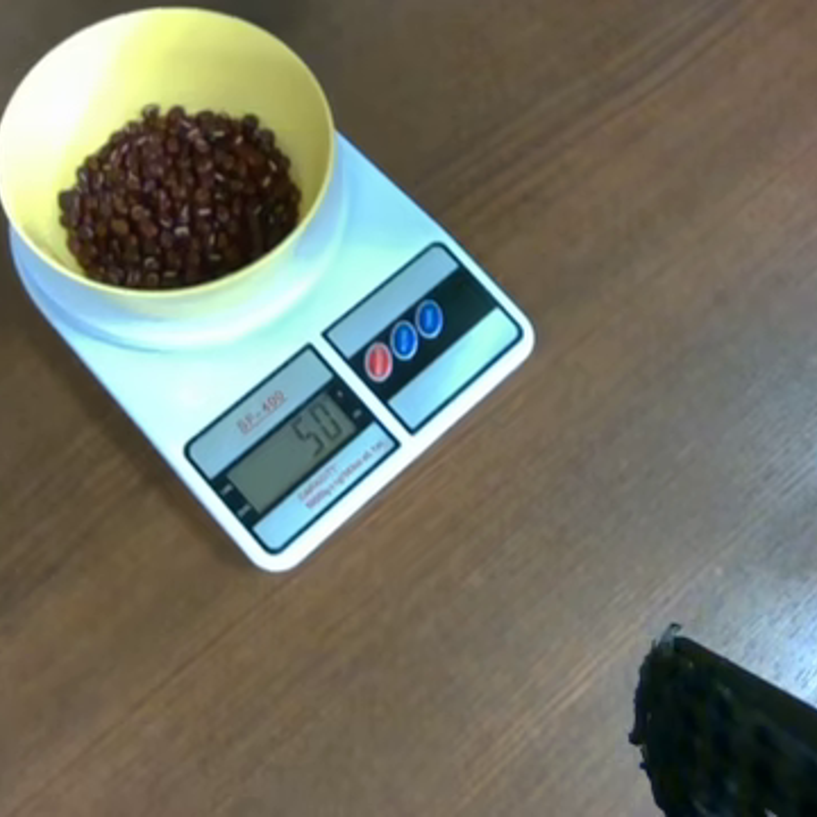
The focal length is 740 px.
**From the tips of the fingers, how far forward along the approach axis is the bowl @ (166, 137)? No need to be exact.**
10 in forward.

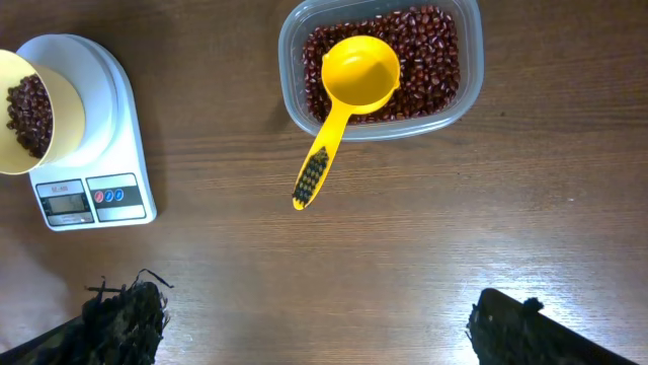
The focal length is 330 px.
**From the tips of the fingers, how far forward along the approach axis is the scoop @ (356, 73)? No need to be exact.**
9 in forward.

